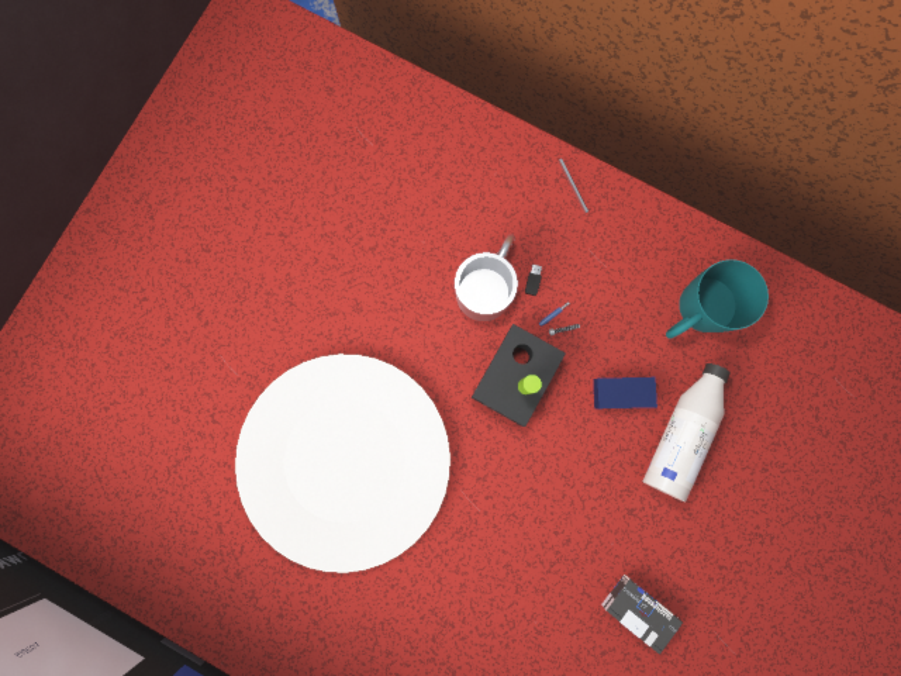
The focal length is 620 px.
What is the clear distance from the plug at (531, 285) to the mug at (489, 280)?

1.8 cm

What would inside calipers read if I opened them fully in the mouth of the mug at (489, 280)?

6.5 cm

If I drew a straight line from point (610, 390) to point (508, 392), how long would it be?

12.9 cm

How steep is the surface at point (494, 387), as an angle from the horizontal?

0°

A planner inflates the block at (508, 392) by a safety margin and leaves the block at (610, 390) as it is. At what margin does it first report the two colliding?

5.1 cm

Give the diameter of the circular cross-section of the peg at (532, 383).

2.0 cm

